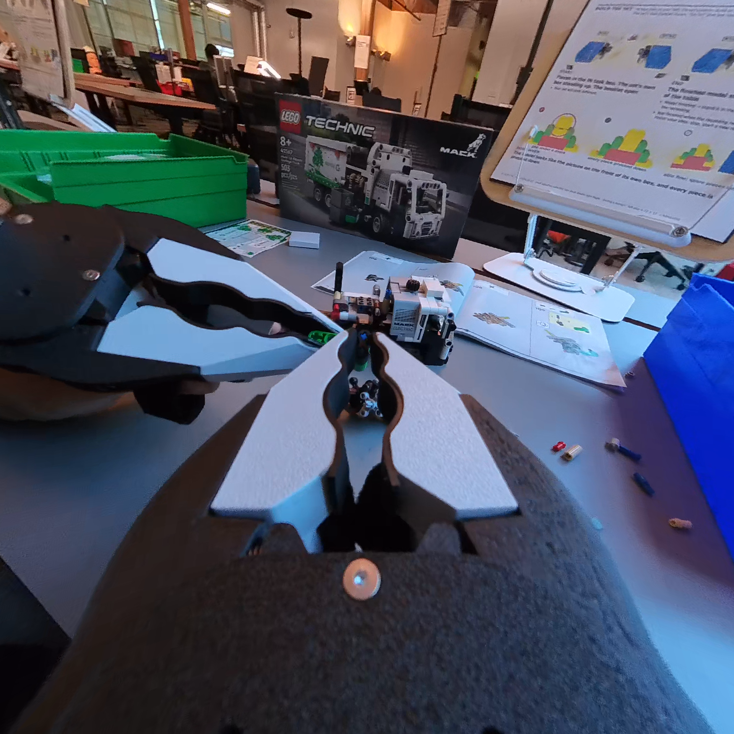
[request] Can you tell me which is farther away, the green plastic bin @ (139, 174) or the blue plastic bin @ (699, 397)?
[reply] The green plastic bin
[request] please estimate depth for the black printed set box @ (381, 171)
[reply] 51.8 cm
[request] Answer this for the image: the open instruction booklet @ (536, 322) closer to the camera than the spot at (484, 367)? (Y/N)
[reply] N
[request] Is the spot at (30, 241) further away from the camera than the spot at (570, 250)? (Y/N)
[reply] N
[request] I'd like to know which is nearer the camera: the spot at (280, 85) or the spot at (344, 111).
[reply] The spot at (344, 111)
